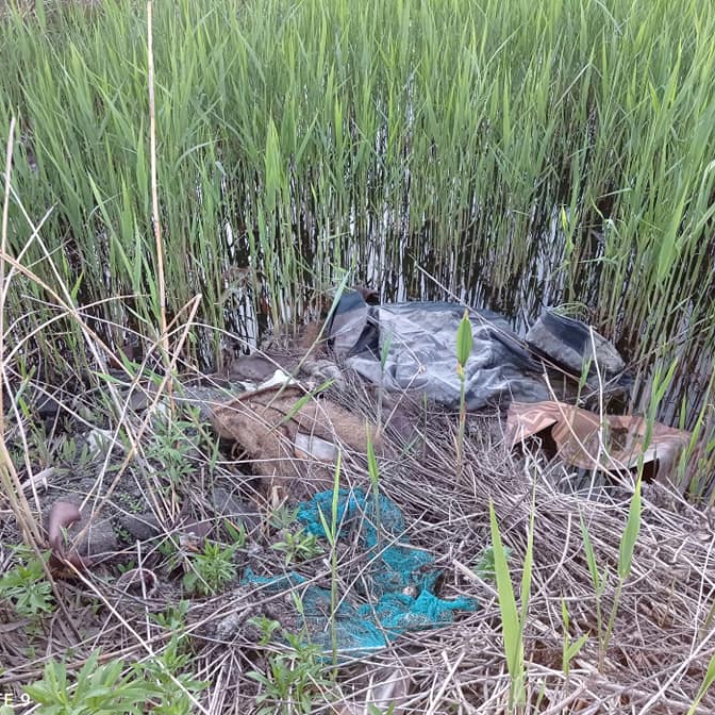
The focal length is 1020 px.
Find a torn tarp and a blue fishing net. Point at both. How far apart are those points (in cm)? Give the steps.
Torn tarp: pixel (433, 346), depth ~ 302.9 cm
Blue fishing net: pixel (378, 584), depth ~ 231.4 cm
Difference in the image plane ~ 60.0 cm
Depth difference = 302.9 - 231.4 = 71.5 cm
Total distance = sqrt(difference in the image plane**2 + depth difference**2) = sqrt(60.0**2 + 71.5**2) = 93.3 cm
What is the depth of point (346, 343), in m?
3.048
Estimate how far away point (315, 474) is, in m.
2.554
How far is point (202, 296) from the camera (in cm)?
309.2
